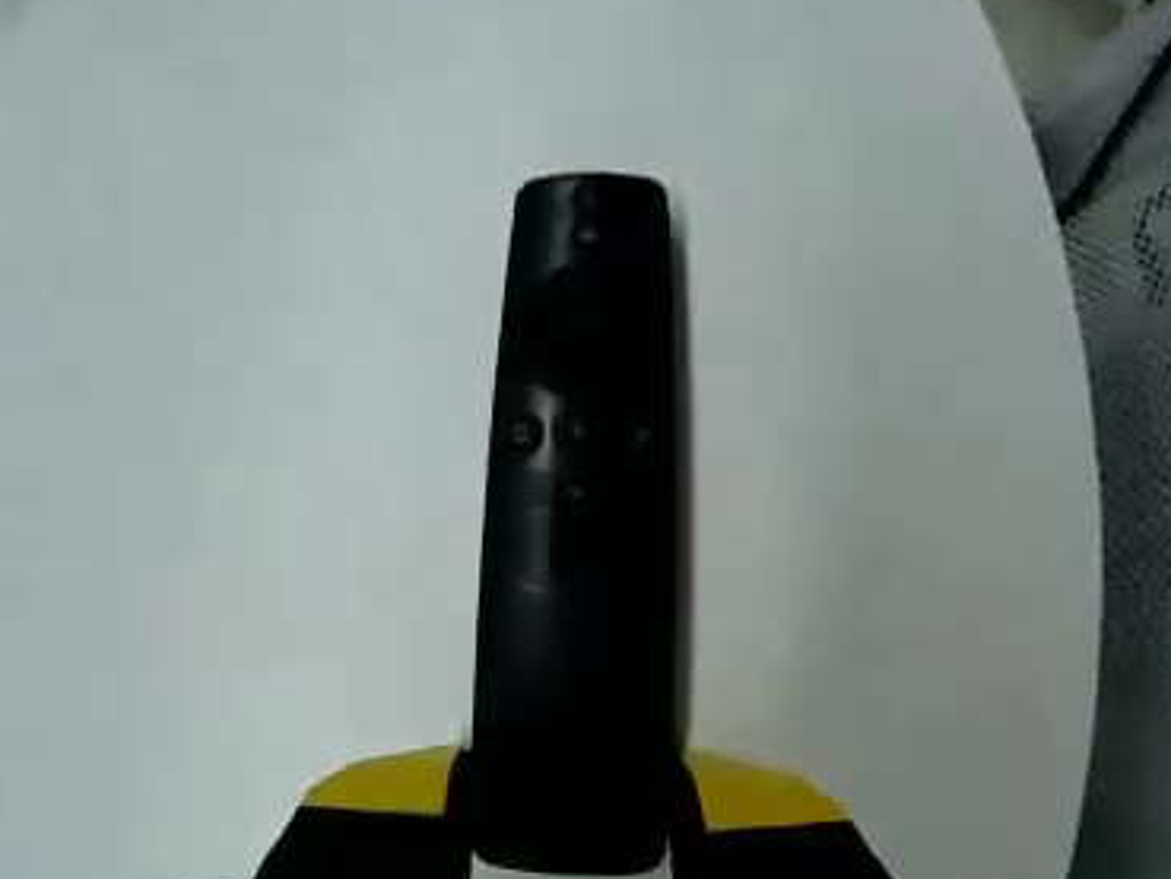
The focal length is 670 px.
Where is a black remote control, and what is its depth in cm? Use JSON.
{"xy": [572, 769], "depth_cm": 10.8}
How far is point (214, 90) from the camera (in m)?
0.203
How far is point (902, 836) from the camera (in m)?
0.117
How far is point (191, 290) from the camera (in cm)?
17.1
